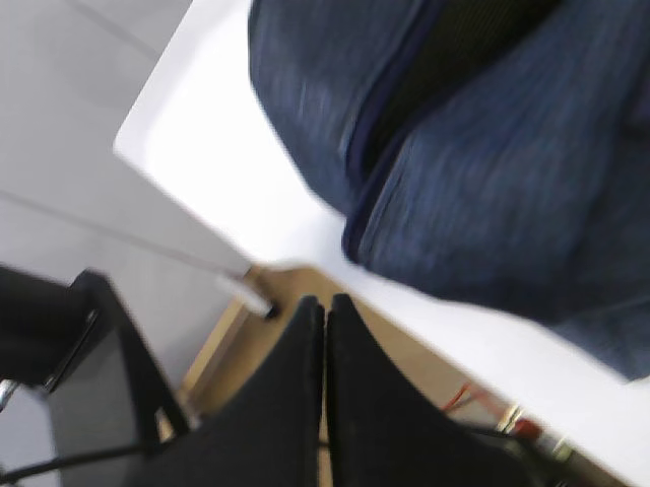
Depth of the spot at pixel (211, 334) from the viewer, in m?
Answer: About 1.440 metres.
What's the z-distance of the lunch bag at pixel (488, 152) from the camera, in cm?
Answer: Close to 10.2 centimetres.
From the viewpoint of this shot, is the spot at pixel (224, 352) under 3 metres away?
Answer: Yes
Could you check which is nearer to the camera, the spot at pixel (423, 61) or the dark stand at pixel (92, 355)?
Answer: Looks like the spot at pixel (423, 61).
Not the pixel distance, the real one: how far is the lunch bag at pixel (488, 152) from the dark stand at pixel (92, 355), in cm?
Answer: It comes to 44.8 centimetres.
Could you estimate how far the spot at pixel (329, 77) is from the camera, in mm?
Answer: 134 millimetres from the camera.
